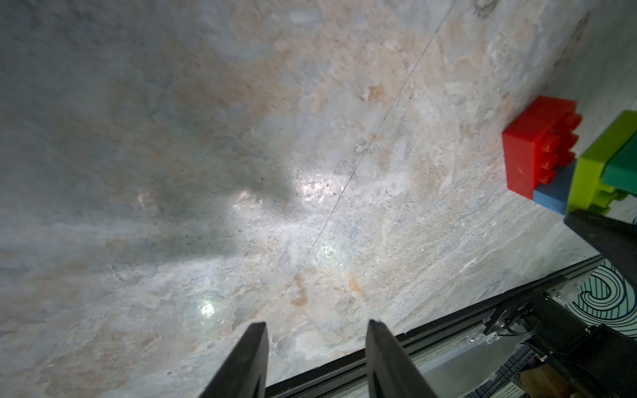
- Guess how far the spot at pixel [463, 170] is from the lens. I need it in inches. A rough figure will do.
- approximately 6 in
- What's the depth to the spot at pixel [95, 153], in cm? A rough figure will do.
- approximately 7 cm
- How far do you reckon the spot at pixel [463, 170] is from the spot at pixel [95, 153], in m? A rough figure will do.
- approximately 0.19 m
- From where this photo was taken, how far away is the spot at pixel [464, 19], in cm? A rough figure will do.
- approximately 10 cm
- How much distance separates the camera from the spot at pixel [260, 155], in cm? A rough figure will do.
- approximately 9 cm
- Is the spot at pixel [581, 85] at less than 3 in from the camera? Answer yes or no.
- no
